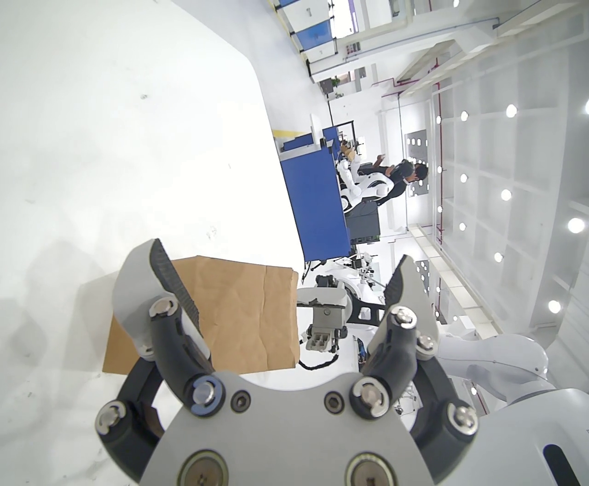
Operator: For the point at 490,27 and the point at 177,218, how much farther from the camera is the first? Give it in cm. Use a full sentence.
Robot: Taking the point at 177,218 as the reference, the point at 490,27 is farther away by 328.3 cm.
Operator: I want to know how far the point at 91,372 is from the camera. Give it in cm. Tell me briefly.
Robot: The depth of the point at 91,372 is 14.7 cm.
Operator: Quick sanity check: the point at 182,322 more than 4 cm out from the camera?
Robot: Yes
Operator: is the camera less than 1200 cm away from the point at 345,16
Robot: Yes
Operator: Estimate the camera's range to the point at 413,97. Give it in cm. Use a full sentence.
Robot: The distance between the lens and the point at 413,97 is 607.9 cm.
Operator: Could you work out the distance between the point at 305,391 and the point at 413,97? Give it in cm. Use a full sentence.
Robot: The Euclidean distance from the point at 305,391 to the point at 413,97 measures 830.3 cm.
